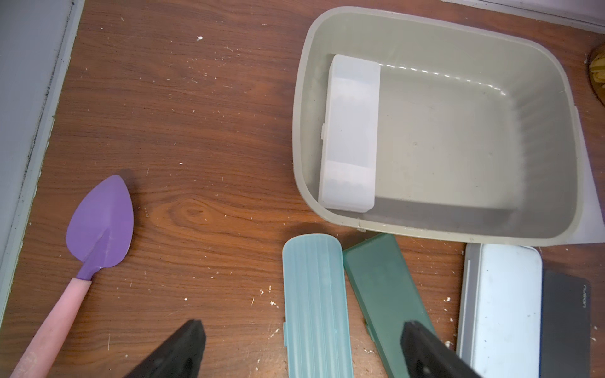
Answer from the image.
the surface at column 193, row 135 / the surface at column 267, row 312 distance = 9.4 in.
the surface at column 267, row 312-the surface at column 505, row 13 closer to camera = The surface at column 267, row 312.
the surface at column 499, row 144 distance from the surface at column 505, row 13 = 9.5 in.
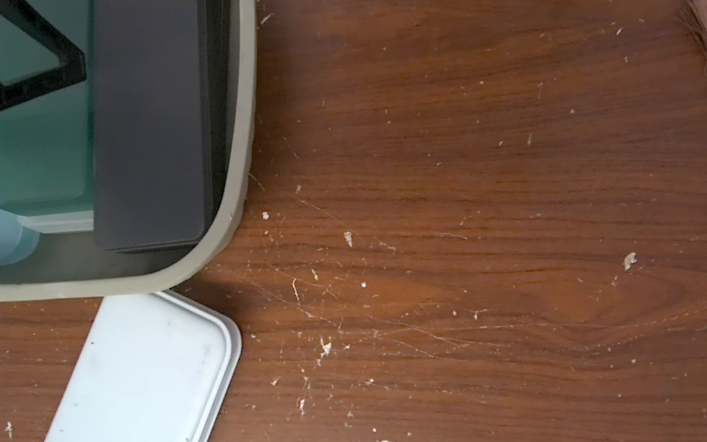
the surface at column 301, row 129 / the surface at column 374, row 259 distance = 3.8 in.
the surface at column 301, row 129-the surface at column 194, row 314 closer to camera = The surface at column 194, row 314.
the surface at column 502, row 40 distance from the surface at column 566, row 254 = 5.4 in.
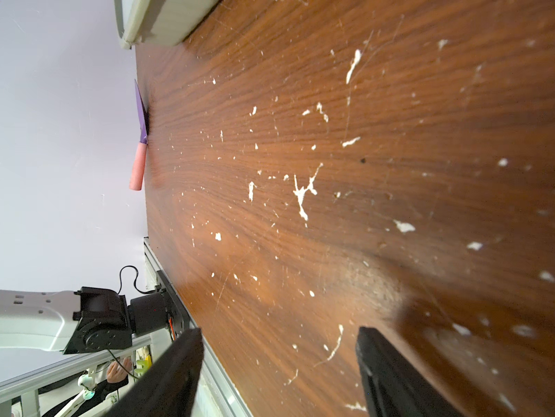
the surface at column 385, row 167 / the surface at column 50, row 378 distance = 36.4 in.
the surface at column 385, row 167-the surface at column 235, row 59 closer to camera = The surface at column 385, row 167.
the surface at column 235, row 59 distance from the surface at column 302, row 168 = 4.4 in.
